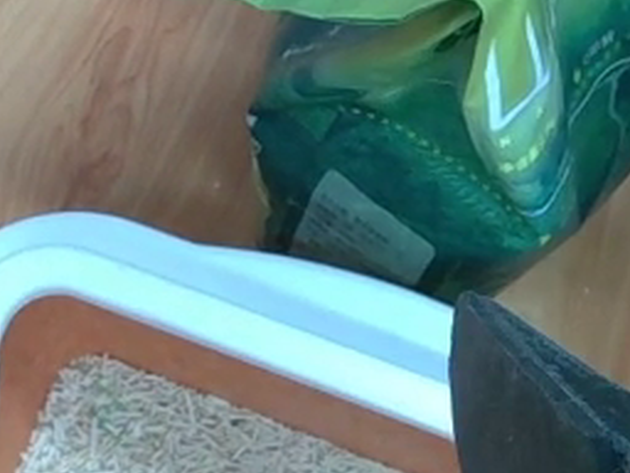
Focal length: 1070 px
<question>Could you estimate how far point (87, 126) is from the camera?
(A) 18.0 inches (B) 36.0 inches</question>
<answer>(A) 18.0 inches</answer>
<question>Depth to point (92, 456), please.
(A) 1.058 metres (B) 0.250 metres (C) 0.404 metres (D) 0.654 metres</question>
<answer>(C) 0.404 metres</answer>
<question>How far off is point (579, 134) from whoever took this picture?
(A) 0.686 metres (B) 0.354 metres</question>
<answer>(B) 0.354 metres</answer>
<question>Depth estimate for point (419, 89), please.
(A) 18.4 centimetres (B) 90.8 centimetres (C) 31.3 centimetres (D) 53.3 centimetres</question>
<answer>(C) 31.3 centimetres</answer>
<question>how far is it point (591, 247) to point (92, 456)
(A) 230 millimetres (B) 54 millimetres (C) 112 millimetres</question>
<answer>(A) 230 millimetres</answer>
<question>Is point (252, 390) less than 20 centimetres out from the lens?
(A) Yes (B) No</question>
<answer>(B) No</answer>
